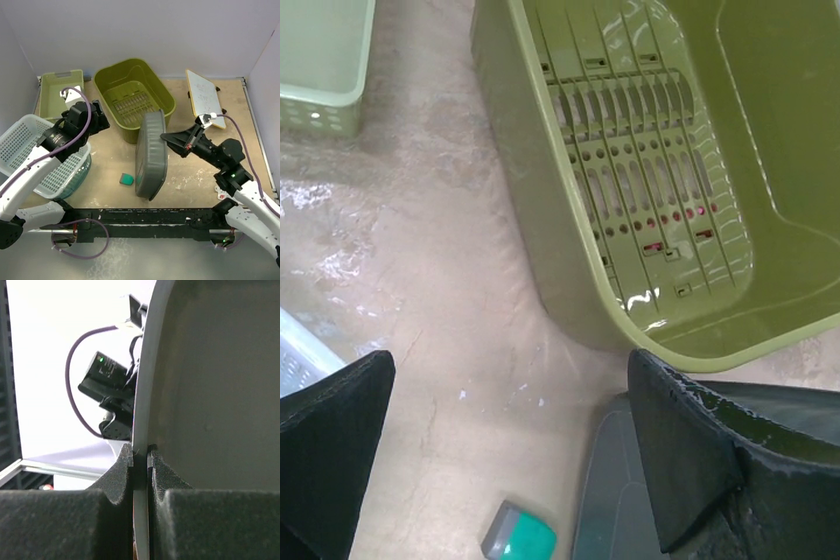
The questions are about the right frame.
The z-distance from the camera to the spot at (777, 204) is 45.1 centimetres.
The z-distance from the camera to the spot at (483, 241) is 41.0 centimetres.
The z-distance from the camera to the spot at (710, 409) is 9.5 centimetres.
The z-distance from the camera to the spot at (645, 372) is 12.5 centimetres.
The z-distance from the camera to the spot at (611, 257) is 43.2 centimetres.
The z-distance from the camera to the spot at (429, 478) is 36.4 centimetres.
